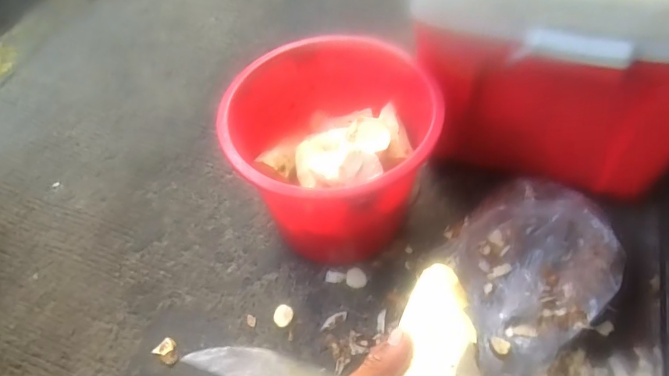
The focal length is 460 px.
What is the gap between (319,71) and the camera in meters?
0.807

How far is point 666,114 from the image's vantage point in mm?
629

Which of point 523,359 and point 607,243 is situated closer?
point 523,359

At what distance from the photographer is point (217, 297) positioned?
802 millimetres

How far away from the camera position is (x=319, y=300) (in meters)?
0.788

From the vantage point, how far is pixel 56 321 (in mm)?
796

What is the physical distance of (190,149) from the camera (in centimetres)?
98.9

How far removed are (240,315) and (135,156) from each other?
0.448 m

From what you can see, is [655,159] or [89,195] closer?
[655,159]

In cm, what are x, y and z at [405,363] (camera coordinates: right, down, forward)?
(4.4, 10.8, 28.4)

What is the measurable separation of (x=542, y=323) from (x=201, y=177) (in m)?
0.666

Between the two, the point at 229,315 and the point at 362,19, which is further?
the point at 362,19

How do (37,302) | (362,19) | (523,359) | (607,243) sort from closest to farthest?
(523,359) → (607,243) → (37,302) → (362,19)

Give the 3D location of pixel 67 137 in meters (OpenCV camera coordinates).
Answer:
(-0.592, -0.112, 1.025)

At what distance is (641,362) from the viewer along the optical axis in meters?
0.692

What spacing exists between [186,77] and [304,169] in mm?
579

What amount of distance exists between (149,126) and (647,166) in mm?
972

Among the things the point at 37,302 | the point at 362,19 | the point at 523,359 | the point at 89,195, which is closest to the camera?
the point at 523,359

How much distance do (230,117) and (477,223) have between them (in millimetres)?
419

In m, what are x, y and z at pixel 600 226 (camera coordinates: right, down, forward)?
(0.423, 0.062, 0.735)

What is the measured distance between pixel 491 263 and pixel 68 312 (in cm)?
71.5

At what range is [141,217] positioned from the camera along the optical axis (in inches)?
35.52

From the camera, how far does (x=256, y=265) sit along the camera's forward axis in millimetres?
827
